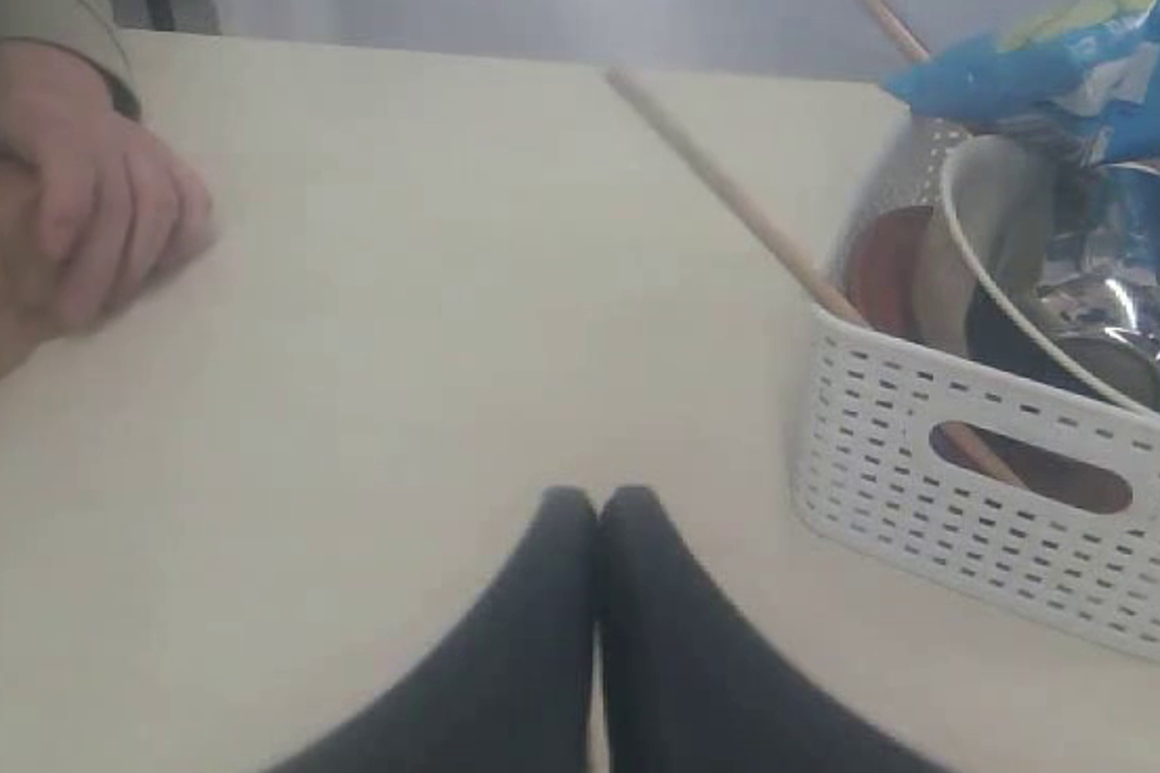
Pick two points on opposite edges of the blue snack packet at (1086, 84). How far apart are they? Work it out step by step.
True span ≈ 5.0 cm
Opposite edges: (1076, 4), (1096, 162)
Span in the image = √((1096 − 1076)² + (162 − 4)²) = 159 px
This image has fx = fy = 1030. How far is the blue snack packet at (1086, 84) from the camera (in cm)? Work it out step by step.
Depth = focal length × true span ÷ span in the image = 1030 × 5.0 ÷ 159 = 32.4 cm
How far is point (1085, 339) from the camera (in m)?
0.30
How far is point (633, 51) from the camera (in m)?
0.96
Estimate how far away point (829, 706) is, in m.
0.07
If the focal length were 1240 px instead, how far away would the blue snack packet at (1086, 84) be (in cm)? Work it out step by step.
Depth = focal length × true span ÷ span in the image = 1240 × 5.0 ÷ 159 = 39.0 cm
